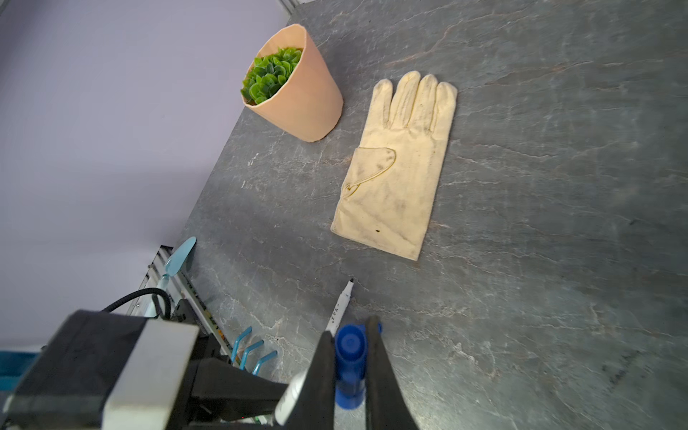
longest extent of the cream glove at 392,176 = 23.1 cm.
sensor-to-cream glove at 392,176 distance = 32.8 cm.
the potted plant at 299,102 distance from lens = 34.9 cm.
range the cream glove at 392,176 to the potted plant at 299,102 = 16.8 cm.
